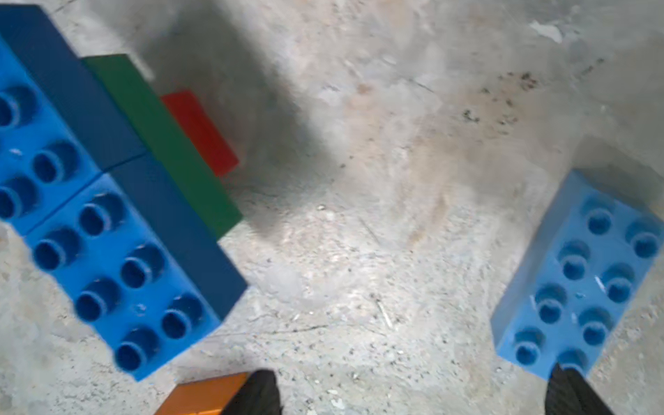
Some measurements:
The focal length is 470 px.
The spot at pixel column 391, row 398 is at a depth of 20 cm.
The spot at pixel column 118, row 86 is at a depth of 15 cm.
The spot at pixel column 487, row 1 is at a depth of 15 cm.
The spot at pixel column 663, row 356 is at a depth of 17 cm.
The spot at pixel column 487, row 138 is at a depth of 16 cm.
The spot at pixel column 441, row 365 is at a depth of 19 cm.
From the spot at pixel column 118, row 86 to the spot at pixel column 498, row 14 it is 12 cm.
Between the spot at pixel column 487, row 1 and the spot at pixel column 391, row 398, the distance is 15 cm.
